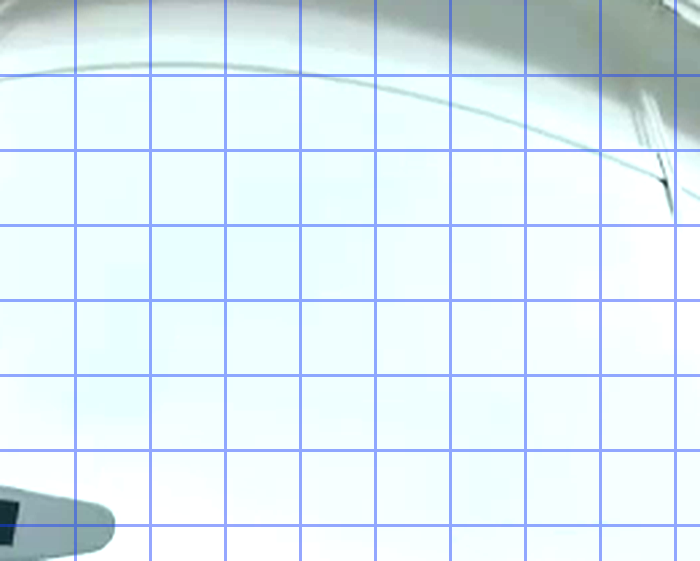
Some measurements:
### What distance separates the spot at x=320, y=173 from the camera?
889 mm.

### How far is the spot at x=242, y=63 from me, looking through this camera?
1128 mm.

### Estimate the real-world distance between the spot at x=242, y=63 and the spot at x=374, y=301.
815 mm.

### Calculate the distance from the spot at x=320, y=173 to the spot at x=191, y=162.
272 mm.

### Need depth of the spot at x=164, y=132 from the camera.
967 mm.

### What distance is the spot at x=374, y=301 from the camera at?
716 mm.

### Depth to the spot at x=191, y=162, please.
908 mm.

